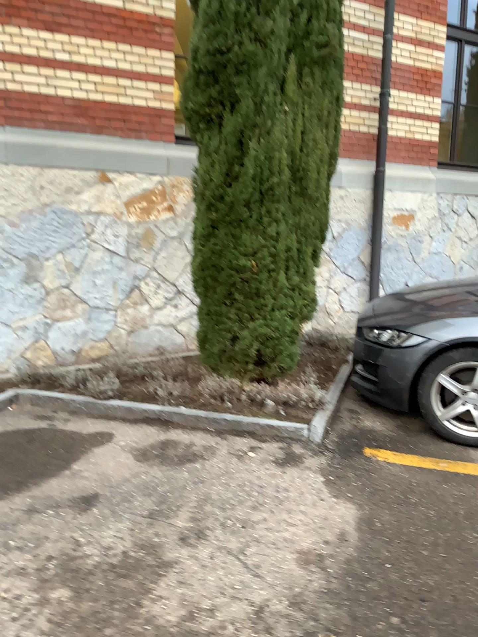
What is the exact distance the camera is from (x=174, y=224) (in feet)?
16.3

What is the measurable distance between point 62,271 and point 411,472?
317 cm

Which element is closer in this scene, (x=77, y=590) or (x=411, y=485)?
(x=77, y=590)

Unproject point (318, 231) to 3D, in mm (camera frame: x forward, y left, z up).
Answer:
(3752, -570, 566)

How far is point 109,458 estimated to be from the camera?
302 centimetres

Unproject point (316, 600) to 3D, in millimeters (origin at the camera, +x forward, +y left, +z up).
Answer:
(1948, -287, -1058)

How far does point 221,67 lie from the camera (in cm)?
336

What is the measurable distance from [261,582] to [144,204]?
11.5 feet

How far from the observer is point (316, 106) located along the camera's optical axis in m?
3.48

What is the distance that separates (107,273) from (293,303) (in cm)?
188

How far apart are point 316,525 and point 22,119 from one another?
3.75m

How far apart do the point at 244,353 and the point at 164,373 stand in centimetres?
68

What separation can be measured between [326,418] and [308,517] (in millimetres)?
960

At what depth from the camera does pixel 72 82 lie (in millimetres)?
4395

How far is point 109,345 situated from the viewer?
476 centimetres

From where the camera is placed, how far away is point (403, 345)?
338 cm

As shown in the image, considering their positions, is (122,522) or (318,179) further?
(318,179)

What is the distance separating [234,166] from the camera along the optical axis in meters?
3.44

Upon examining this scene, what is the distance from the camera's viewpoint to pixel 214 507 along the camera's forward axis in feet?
8.30

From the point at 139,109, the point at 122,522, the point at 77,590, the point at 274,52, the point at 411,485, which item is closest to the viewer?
the point at 77,590

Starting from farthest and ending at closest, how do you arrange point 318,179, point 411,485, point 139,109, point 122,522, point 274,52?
point 139,109 > point 318,179 > point 274,52 > point 411,485 > point 122,522

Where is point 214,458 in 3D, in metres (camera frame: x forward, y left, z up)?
(3.06, 0.14, -0.84)

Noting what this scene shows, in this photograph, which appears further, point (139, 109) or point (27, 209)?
point (139, 109)
